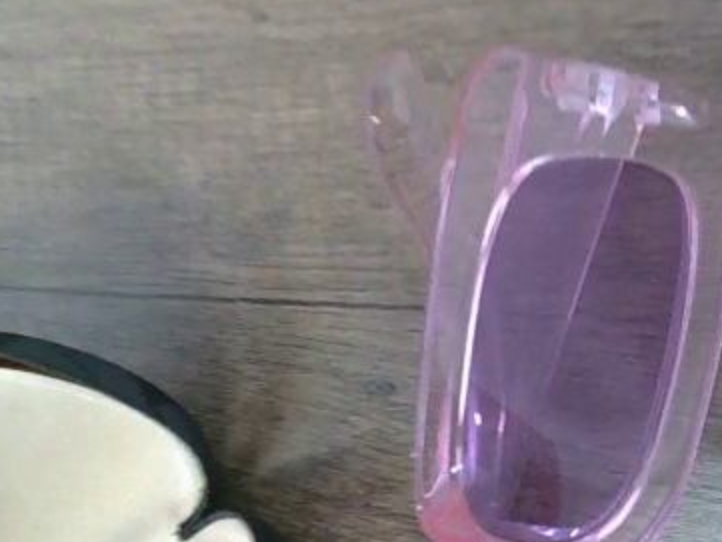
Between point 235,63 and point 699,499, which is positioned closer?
point 699,499

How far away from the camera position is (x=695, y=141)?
10.4 cm

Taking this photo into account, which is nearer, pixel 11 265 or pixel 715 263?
pixel 715 263

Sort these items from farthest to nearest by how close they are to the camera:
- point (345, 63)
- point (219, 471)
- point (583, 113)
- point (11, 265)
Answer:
point (11, 265), point (219, 471), point (345, 63), point (583, 113)

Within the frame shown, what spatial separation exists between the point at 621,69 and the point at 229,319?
8.1 cm

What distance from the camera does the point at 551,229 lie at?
0.114 metres

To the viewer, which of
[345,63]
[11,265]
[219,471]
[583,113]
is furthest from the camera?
[11,265]

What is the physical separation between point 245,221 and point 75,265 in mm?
42

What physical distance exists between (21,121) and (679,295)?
13.1cm

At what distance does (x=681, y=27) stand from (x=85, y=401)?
0.104m

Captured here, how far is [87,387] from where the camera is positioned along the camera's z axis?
0.124 meters

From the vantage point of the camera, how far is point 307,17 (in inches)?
5.21

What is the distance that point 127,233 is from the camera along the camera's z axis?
0.156 meters

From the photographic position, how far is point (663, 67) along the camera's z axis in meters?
0.106

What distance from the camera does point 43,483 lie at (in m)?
0.149

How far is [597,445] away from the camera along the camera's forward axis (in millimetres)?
115

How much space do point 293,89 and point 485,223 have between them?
0.048 m

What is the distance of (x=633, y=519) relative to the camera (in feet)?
0.364

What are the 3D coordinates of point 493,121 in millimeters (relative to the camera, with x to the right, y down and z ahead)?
(18, -20, 104)

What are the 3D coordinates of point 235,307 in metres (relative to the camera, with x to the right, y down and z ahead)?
(-0.022, 0.007, 0.146)

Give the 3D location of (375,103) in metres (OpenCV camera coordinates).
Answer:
(0.003, -0.027, 0.128)

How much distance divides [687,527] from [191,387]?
0.305 ft

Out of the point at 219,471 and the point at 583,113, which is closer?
the point at 583,113
